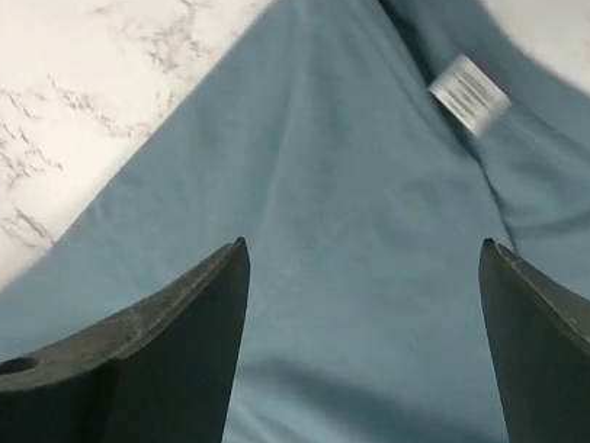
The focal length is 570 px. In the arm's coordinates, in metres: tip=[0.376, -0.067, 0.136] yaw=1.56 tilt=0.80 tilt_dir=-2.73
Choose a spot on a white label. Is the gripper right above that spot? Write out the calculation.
White label: at (464, 89)
Where the gripper would land: (462, 188)
Gap right in the image ≈ 0.004 m
Gap up in the image ≈ 0.044 m
Image right, in the arm's axes = (cos(yaw), sin(yaw)) = (cos(1.56), sin(1.56)) = (0.011, 1.000)
Image up, in the arm's axes = (-sin(yaw), cos(yaw)) = (-1.000, 0.011)
Move = gap right × image right + gap up × image up = 0.004 × (0.011, 1.000) + 0.044 × (-1.000, 0.011) = (-0.044, 0.004) m
Goal = tip + move = (0.376, -0.067) + (-0.044, 0.004) = (0.332, -0.063) m
Length of the move = √((-0.044)² + 0.004²) = 0.044 m
Lined up (within 0.02 m)? 0.044 ≥ 0.02, so no
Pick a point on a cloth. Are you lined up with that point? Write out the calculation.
Cloth: at (316, 148)
Where the gripper would land: (462, 188)
Gap right in the image ≈ -0.071 m
Gap up in the image ≈ 0.016 m
Image right, in the arm's axes = (cos(yaw), sin(yaw)) = (cos(1.56), sin(1.56)) = (0.011, 1.000)
Image up, in the arm's axes = (-sin(yaw), cos(yaw)) = (-1.000, 0.011)
Move = gap right × image right + gap up × image up = -0.071 × (0.011, 1.000) + 0.016 × (-1.000, 0.011) = (-0.017, -0.071) m
Goal = tip + move = (0.376, -0.067) + (-0.017, -0.071) = (0.359, -0.138) m
Length of the move = √((-0.017)² + (-0.071)²) = 0.073 m
Lined up (within 0.02 m)? 0.073 ≥ 0.02, so no
